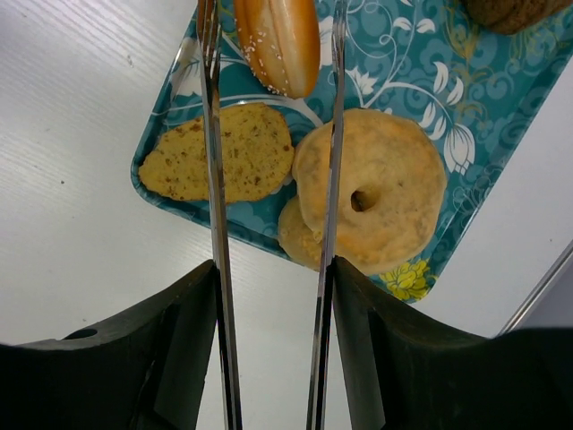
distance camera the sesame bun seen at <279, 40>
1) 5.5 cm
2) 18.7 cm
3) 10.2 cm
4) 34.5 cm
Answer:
2)
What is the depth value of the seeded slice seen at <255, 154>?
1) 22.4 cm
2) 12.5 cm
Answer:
1)
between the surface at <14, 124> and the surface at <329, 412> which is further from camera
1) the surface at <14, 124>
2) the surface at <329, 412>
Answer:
2)
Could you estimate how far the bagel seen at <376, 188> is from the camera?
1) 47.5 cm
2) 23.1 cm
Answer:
2)
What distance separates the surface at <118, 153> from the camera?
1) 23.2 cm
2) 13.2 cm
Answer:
1)
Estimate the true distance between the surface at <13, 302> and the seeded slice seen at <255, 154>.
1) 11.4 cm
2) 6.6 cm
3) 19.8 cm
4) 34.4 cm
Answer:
3)
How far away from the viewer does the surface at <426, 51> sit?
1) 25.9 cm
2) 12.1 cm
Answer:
1)
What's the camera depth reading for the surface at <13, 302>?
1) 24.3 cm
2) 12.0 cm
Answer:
1)
